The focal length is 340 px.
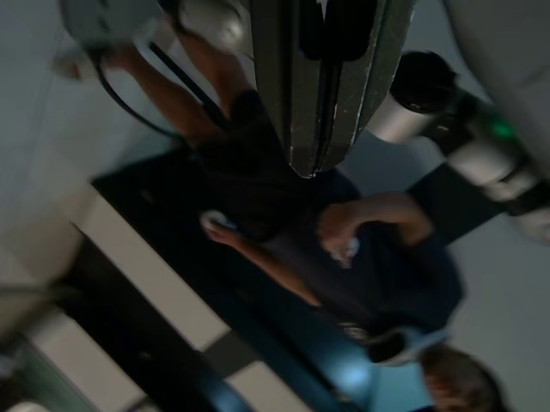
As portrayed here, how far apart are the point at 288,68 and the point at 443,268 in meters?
0.99

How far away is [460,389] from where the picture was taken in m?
0.84

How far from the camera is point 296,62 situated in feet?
0.23

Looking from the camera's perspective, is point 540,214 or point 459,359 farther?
point 459,359

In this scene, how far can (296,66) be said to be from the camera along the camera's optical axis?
6.9 cm

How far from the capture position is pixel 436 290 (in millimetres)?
922

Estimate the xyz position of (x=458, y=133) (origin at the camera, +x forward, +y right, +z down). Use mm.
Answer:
(358, 194, -82)

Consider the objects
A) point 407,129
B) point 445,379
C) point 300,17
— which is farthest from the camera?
point 445,379

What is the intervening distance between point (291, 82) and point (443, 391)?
100.9cm

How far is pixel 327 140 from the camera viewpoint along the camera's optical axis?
3.45 inches

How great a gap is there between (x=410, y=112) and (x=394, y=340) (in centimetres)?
75.4

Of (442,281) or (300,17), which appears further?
(442,281)

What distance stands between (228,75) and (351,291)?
2.413 feet

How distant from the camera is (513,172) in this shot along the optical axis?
351 mm

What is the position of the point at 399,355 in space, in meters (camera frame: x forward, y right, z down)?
(0.879, 0.321, 0.380)

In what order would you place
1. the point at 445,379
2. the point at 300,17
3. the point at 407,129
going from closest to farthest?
the point at 300,17
the point at 407,129
the point at 445,379

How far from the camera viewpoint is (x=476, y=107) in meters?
0.35

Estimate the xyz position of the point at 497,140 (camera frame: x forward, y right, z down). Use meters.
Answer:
(0.345, 0.227, -0.072)

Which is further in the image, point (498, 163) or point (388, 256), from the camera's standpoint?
point (388, 256)

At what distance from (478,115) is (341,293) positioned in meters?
0.73

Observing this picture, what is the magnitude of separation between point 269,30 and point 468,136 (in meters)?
0.36

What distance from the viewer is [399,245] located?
3.130 ft

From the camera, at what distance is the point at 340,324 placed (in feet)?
3.38
